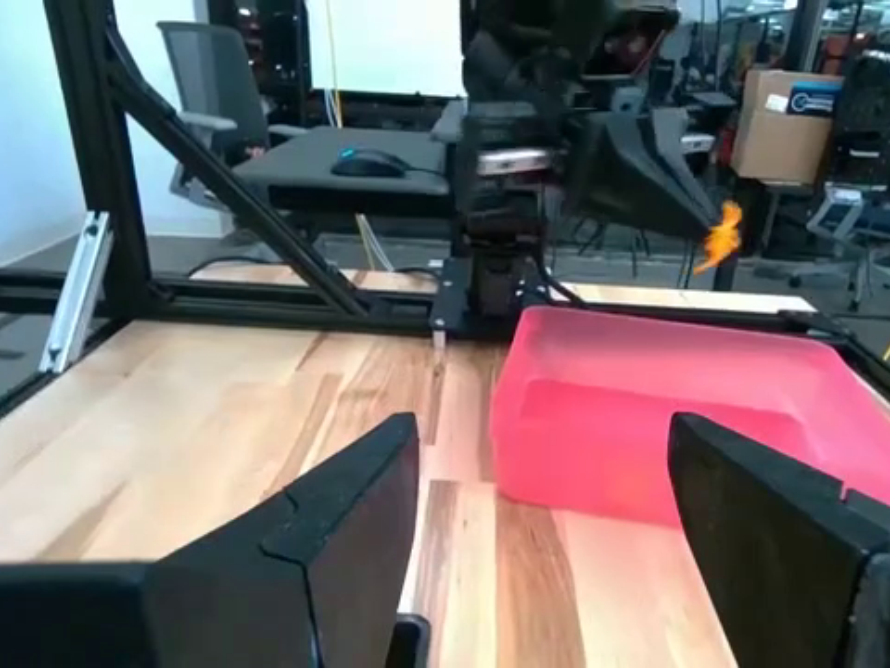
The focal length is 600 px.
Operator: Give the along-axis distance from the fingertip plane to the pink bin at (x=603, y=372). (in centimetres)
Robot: 39.5 centimetres
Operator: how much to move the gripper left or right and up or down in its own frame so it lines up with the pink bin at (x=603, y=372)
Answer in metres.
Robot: right by 0.082 metres, then down by 0.164 metres
